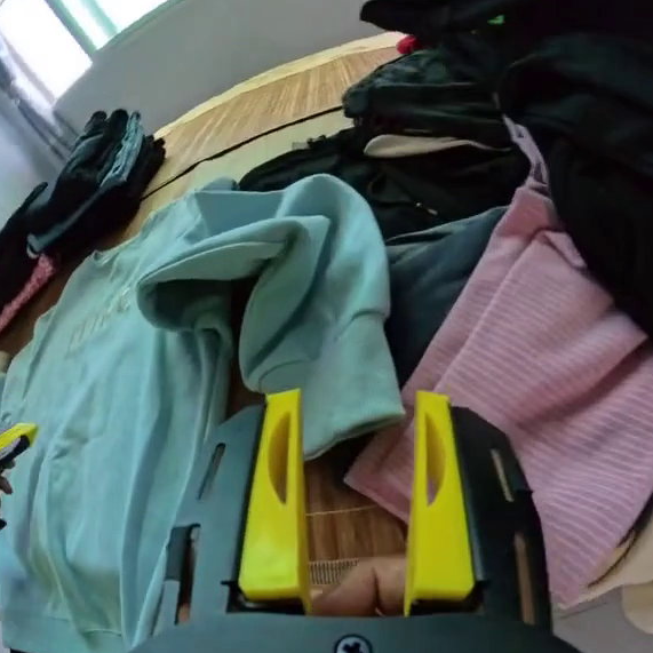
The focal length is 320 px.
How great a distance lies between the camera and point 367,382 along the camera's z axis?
0.518 feet

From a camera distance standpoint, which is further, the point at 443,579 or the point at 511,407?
the point at 511,407

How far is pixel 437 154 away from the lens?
29.2 centimetres

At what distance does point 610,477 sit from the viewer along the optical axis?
91mm

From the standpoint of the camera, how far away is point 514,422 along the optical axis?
0.429 feet

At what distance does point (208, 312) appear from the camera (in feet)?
0.788

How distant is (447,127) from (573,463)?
30.6 cm

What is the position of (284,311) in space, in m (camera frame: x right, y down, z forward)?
(-0.029, -0.011, 0.220)

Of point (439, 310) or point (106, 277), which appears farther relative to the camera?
point (106, 277)

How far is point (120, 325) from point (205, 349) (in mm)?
192

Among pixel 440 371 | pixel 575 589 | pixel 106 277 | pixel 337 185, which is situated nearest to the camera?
pixel 575 589

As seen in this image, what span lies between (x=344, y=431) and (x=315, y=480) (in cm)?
5.1

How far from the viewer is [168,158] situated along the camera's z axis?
2.419 ft

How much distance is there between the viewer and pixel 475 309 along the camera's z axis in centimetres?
16.8

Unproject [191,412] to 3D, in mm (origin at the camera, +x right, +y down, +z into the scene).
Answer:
(-108, 62, 236)

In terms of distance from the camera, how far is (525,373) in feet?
0.442

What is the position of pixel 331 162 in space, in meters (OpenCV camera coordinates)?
(0.002, -0.187, 0.351)

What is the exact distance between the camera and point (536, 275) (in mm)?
155

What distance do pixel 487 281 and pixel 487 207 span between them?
0.364 ft

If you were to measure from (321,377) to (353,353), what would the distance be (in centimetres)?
2.5

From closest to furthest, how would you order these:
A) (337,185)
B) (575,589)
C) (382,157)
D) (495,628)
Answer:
(495,628), (575,589), (337,185), (382,157)

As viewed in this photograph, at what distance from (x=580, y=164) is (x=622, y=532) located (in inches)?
7.38

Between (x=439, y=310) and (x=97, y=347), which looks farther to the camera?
(x=97, y=347)
